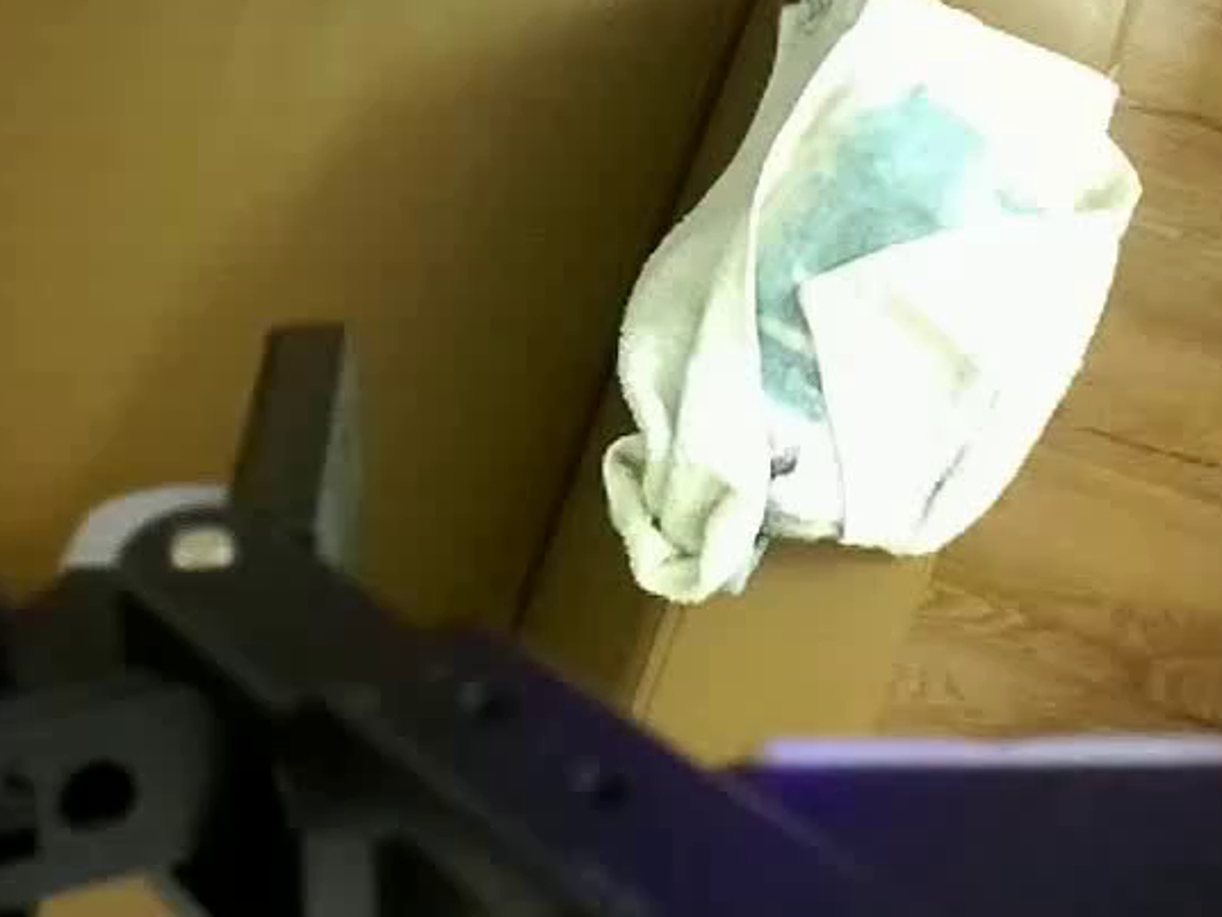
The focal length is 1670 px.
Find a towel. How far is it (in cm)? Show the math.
Pixel: (949, 318)
Endpoints: (723, 594), (1003, 33)
Size in pixels = √((1003 - 723)² + (594 - 33)²) = 627 px
Physical size ≈ 25.7 cm
Depth = focal length · physical size / size in pixels = 1670 · 25.7 / 627 = 68.5 cm
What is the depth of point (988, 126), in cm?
64.5
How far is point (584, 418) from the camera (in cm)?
89.4
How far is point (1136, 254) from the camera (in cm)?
139.7
